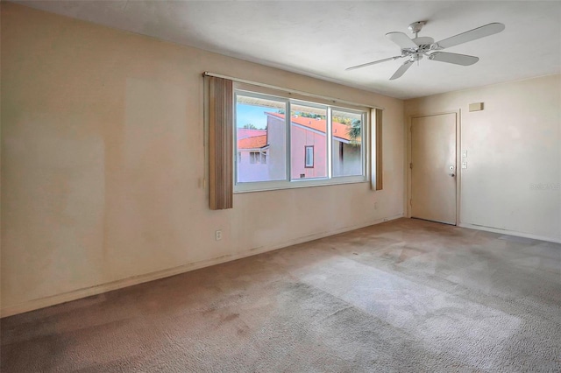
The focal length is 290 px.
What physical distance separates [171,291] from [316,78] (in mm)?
3441

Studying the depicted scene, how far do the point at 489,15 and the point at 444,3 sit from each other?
513 millimetres

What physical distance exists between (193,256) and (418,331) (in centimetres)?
231

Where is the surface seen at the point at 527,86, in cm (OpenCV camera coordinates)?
(375, -153, 445)

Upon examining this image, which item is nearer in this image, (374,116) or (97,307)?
(97,307)

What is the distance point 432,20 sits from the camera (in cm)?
257

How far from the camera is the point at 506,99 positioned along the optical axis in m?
4.65

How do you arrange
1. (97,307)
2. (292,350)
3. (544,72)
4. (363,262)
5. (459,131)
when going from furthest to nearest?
(459,131)
(544,72)
(363,262)
(97,307)
(292,350)

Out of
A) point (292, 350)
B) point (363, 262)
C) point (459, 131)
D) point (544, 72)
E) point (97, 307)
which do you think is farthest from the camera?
point (459, 131)

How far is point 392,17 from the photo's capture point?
250 centimetres

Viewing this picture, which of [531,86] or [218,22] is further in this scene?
[531,86]

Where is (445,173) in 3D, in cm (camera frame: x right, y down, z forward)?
(309, -24, 547)

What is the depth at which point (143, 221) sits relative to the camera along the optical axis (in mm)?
2932

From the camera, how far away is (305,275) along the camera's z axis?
311cm

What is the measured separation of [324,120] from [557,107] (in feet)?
10.8

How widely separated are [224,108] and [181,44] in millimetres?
778

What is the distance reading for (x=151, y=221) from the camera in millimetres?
2977

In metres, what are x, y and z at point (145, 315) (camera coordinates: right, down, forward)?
(-1.08, 1.03, 2.33)

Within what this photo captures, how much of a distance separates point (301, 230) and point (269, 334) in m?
2.34

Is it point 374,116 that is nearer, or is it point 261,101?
point 261,101

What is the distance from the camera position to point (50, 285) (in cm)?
249

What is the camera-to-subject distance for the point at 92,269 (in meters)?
2.67

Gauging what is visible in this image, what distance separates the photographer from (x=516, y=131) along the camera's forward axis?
4574 millimetres
